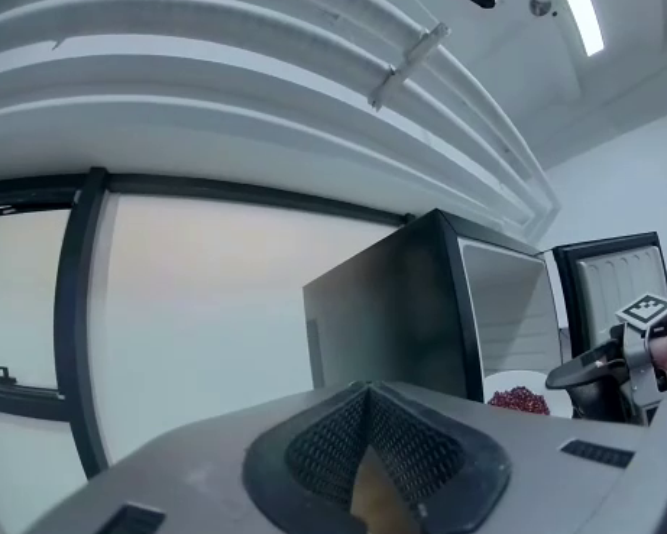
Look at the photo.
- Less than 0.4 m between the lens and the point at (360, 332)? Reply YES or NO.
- YES.
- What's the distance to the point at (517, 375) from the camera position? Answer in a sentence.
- It's roughly 0.345 m from the lens.
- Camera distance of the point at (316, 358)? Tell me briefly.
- 0.388 m, roughly.
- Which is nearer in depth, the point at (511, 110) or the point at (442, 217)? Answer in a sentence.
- The nearer one is the point at (442, 217).
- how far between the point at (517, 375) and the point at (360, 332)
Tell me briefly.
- Roughly 0.404 m.
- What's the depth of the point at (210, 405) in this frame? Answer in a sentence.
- It's 0.681 m away.
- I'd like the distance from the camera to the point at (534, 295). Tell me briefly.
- Approximately 0.346 m.
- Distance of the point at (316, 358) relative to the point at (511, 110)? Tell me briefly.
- Somewhere around 3.009 m.
